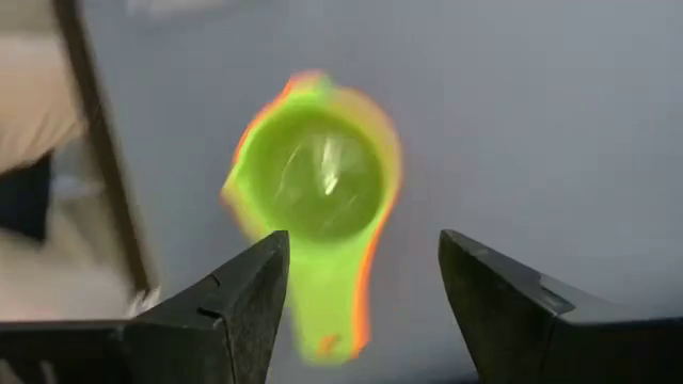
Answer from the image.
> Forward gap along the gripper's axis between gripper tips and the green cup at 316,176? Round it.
Estimated 8 centimeters.
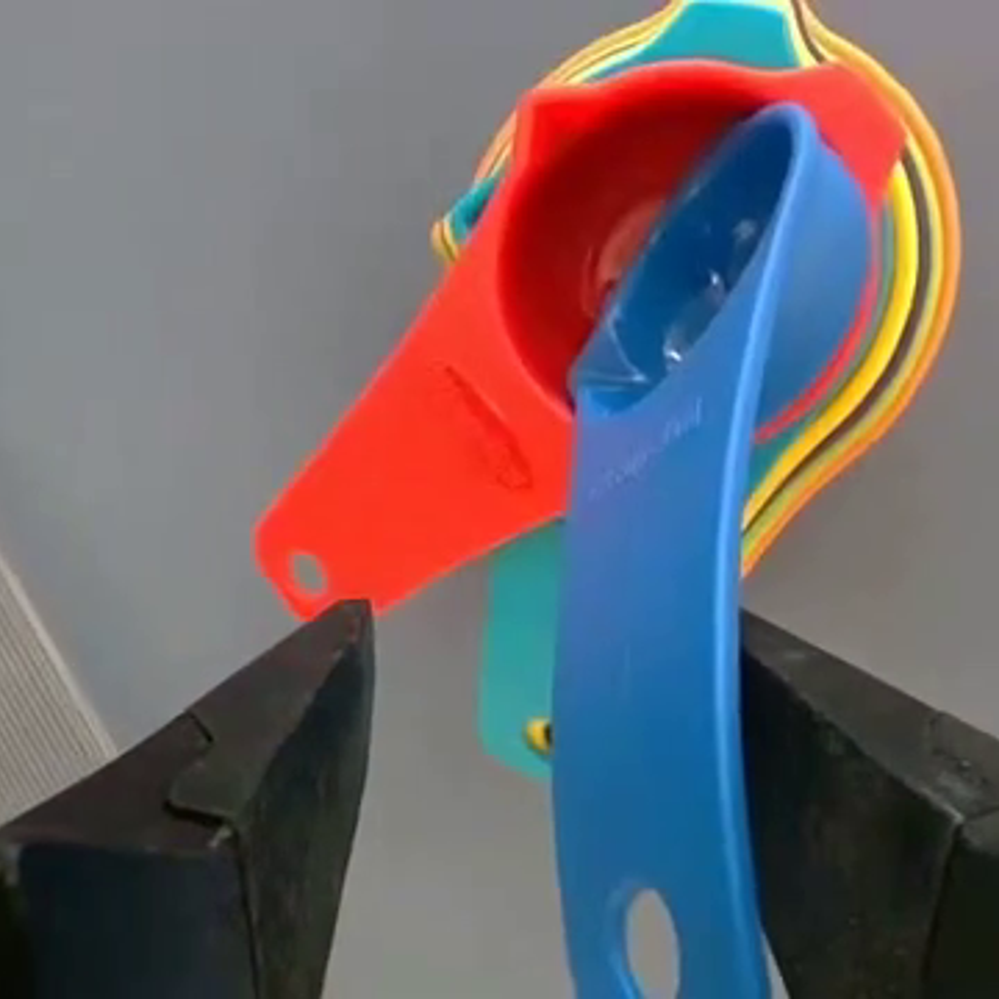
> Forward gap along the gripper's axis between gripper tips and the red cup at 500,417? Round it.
Estimated 5 centimeters.
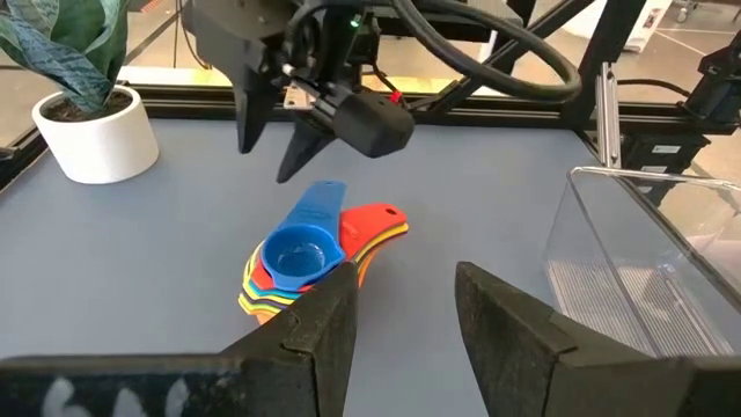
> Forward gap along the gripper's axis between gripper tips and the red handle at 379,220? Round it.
Estimated 19 centimeters.
